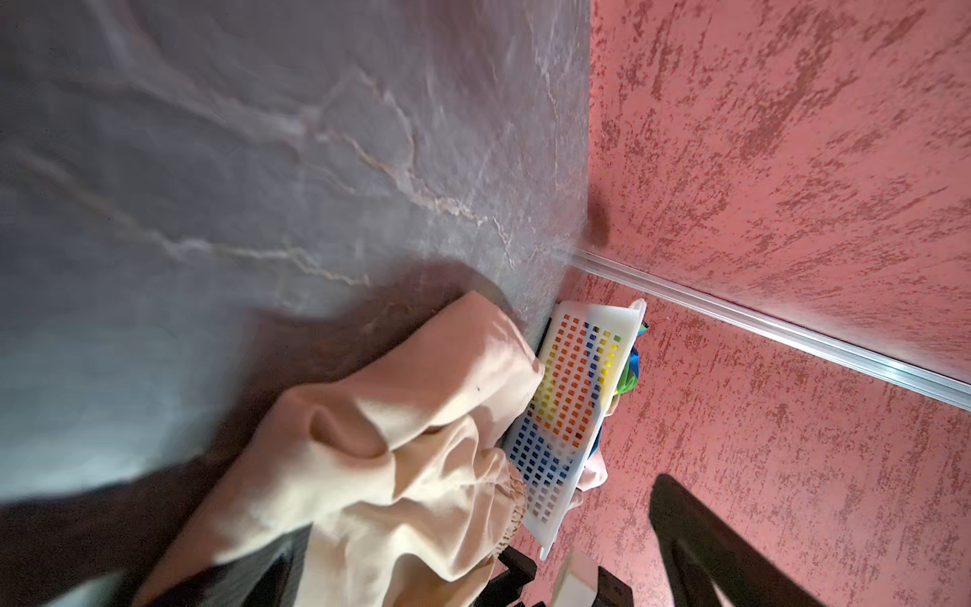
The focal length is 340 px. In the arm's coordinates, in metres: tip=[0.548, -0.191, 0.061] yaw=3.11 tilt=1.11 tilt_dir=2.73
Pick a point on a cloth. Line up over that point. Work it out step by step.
Cloth: at (372, 458)
Spot straight below the gripper: (411, 457)
Offset right in the image ~ -0.008 m
Offset up in the image ~ 0.015 m
Image right, in the arm's axes = (cos(yaw), sin(yaw)) = (cos(3.11), sin(3.11)) = (-1.000, 0.032)
Image up, in the arm's axes = (-sin(yaw), cos(yaw)) = (-0.032, -1.000)
Move = offset right * image right + offset up * image up = -0.008 * (-1.000, 0.032) + 0.015 * (-0.032, -1.000) = (0.008, -0.015) m
Target = tip + move = (0.548, -0.191) + (0.008, -0.015) = (0.556, -0.206) m
Distance to move = sqrt(0.008**2 + (-0.015)**2) = 0.017 m
Lined up before the move (within 0.02 m)? 0.017 < 0.02, so yes
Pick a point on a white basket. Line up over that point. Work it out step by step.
White basket: at (591, 334)
Spot straight below the gripper: (411, 457)
Offset right in the image ~ 0.286 m
Offset up in the image ~ -0.240 m, ignoring height (the point only appears above the landing spot because of the viewpoint)
Image right, in the arm's axes = (cos(yaw), sin(yaw)) = (cos(3.11), sin(3.11)) = (-1.000, 0.032)
Image up, in the arm's axes = (-sin(yaw), cos(yaw)) = (-0.032, -1.000)
Move = offset right * image right + offset up * image up = 0.286 * (-1.000, 0.032) + (-0.240) * (-0.032, -1.000) = (-0.278, 0.249) m
Target = tip + move = (0.548, -0.191) + (-0.278, 0.249) = (0.270, 0.058) m
Distance to move = sqrt((-0.278)**2 + 0.249**2) = 0.373 m
Lined up before the move (within 0.02 m)? 0.373 >= 0.02, so no
